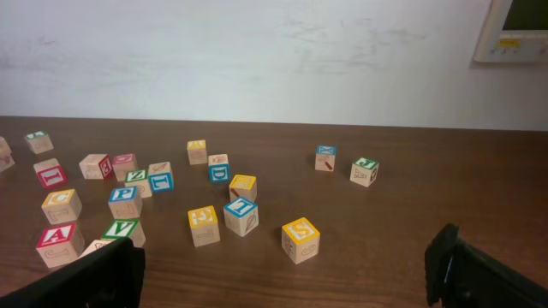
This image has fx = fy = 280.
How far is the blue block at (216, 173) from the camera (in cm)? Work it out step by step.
True size ≈ 3.2 cm
Edges: (209, 174), (229, 172)
Size in pixels = √((229 − 209)² + (174 − 172)²) = 20 px
Depth = focal length × true size / size in pixels = 280 × 3.2 / 20 = 44.8 cm
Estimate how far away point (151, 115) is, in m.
0.663
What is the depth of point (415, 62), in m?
0.560
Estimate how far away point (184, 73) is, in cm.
60.7
